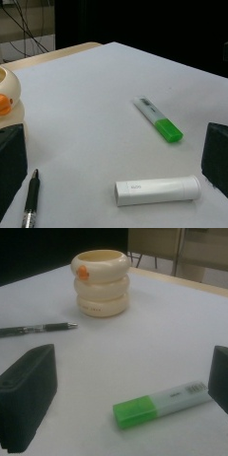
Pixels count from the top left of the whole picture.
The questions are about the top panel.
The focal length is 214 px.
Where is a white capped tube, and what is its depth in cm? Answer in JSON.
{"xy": [157, 190], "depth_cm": 22.2}
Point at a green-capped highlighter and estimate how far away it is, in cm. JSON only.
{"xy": [158, 118], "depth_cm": 32.9}
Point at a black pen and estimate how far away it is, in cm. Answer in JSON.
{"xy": [31, 204], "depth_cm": 20.9}
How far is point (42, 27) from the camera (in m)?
1.79
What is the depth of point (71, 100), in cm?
39.1
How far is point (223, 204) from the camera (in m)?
0.23
